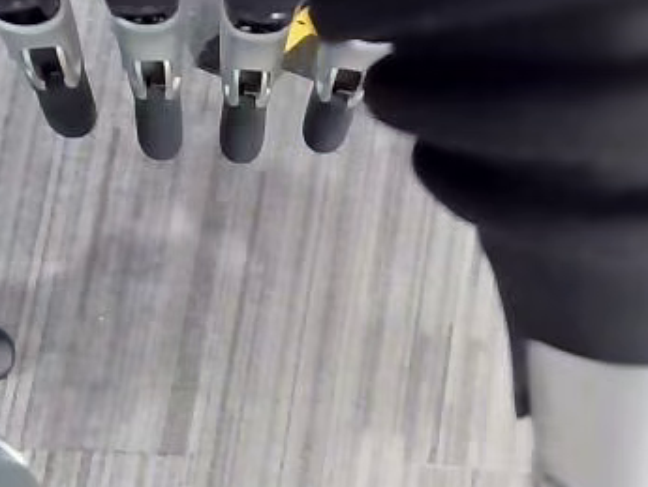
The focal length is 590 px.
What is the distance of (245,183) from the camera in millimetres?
698

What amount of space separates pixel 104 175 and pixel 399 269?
40.7cm

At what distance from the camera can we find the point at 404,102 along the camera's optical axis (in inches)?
2.79

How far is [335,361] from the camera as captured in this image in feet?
2.445

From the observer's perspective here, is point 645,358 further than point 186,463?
No

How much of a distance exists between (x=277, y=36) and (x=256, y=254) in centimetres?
56.0

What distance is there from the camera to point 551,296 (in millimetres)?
75

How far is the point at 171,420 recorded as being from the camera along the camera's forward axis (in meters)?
0.622

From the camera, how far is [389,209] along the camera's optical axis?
81.3 centimetres

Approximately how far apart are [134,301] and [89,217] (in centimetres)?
10.3

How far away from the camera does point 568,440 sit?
0.090 meters

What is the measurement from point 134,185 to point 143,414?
0.821ft

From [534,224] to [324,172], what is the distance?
0.700m

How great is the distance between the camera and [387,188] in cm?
81.4

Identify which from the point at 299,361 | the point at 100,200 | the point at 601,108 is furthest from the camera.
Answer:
the point at 299,361

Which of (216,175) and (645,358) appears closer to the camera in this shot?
(645,358)

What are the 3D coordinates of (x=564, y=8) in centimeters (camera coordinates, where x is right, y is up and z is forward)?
(1.9, 1.9, 5.3)

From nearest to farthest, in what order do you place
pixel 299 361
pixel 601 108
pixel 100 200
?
pixel 601 108
pixel 100 200
pixel 299 361

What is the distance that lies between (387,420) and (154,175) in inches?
17.09

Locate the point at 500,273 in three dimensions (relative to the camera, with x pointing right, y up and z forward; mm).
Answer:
(23, -4, 82)

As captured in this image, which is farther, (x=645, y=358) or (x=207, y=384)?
(x=207, y=384)

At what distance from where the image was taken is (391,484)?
0.779m

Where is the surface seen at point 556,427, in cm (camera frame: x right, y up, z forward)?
(3.3, -2.6, 9.0)
